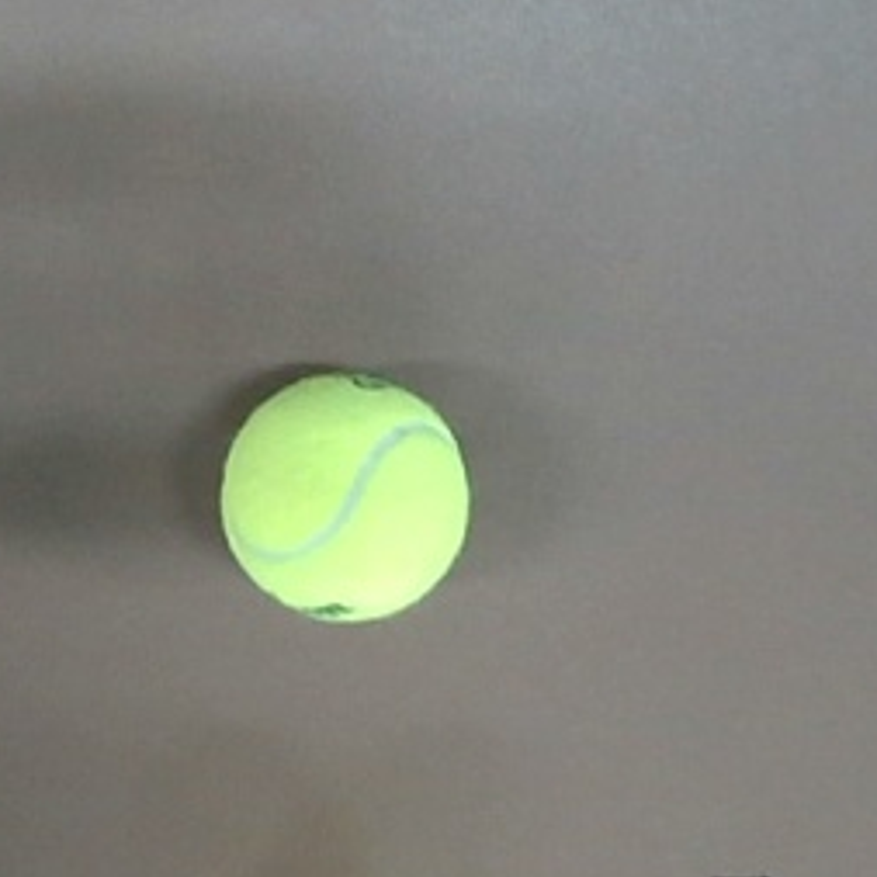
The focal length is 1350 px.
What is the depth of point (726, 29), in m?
0.379
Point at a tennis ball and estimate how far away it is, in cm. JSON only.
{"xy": [344, 500], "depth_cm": 35.3}
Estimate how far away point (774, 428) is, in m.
0.414
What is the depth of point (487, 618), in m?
0.429
